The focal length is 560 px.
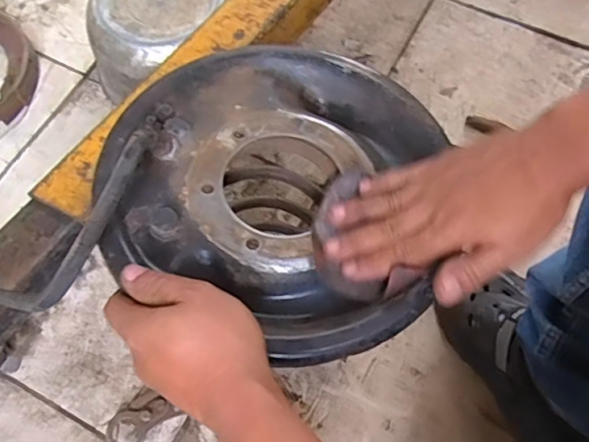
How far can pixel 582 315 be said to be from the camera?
0.477 meters

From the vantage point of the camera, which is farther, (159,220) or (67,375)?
(67,375)

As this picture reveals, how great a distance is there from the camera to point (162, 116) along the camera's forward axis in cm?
43.7

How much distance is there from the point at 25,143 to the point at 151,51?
0.239 metres

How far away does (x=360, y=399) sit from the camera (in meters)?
0.647

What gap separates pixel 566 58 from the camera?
2.796 ft

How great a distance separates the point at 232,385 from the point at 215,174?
0.583ft

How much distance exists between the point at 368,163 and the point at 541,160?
0.442 feet

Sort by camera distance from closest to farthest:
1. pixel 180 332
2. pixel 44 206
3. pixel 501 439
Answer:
pixel 180 332
pixel 44 206
pixel 501 439

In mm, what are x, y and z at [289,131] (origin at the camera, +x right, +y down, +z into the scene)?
(-4, -72, 447)

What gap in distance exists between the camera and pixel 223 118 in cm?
45.0

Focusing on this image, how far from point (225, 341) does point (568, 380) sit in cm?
33.5

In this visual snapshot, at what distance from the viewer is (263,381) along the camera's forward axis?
0.298 m

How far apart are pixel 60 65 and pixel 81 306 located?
0.373 meters

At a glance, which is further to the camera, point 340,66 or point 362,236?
point 340,66

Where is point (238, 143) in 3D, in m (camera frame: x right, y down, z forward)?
(-0.043, -0.060, 0.437)

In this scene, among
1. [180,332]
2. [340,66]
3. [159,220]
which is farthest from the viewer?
[340,66]

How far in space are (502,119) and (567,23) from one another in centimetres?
22.5

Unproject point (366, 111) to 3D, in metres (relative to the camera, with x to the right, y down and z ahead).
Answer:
(0.060, -0.092, 0.471)

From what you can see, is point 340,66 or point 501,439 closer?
point 340,66

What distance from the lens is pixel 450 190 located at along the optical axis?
0.366 metres

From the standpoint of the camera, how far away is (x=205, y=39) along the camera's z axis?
2.141 ft

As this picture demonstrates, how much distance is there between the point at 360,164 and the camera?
43.4 centimetres
